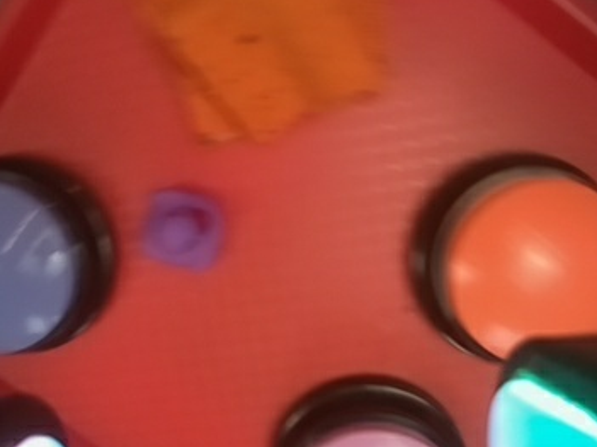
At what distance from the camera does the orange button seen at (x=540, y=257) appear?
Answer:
Close to 19.8 cm.
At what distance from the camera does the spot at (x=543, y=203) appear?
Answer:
Close to 19.6 cm.
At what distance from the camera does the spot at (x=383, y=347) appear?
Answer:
Close to 23.7 cm.
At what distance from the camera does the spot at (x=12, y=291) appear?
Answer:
Close to 20.1 cm.
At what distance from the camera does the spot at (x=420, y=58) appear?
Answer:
Close to 22.3 cm.
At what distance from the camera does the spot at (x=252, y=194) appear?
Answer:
Close to 22.9 cm.
